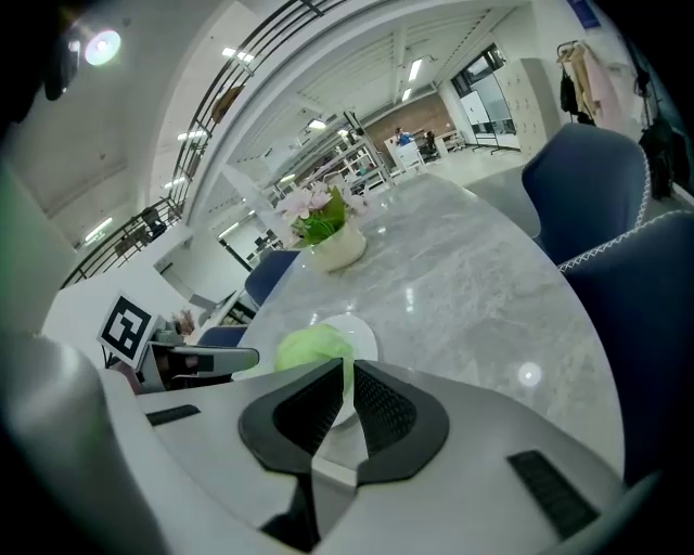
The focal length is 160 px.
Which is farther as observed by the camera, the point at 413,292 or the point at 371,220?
the point at 371,220

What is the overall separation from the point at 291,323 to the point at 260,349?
9.7 centimetres

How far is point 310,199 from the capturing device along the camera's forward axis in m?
0.264

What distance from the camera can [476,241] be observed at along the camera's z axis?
19.6 cm

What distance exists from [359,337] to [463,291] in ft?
0.446

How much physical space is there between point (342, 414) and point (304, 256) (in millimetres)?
598

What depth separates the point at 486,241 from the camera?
18.5 centimetres

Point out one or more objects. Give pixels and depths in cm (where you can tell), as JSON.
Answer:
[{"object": "white plate", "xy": [364, 337], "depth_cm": 19.8}, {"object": "green round cabbage", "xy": [308, 349]}]

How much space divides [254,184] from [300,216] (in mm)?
3112

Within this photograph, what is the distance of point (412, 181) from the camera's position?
1.960ft

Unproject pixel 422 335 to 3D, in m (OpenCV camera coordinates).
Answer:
(0.076, 0.055, 0.158)

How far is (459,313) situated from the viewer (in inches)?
5.85

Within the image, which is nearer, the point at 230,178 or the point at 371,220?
the point at 371,220

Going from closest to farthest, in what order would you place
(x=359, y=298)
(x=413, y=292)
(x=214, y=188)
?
(x=413, y=292) → (x=359, y=298) → (x=214, y=188)

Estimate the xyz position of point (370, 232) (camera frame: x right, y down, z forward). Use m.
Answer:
(0.057, -0.134, 0.428)

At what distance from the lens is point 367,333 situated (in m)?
0.201

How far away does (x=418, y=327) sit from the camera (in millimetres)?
167

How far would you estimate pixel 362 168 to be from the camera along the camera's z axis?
2118 mm
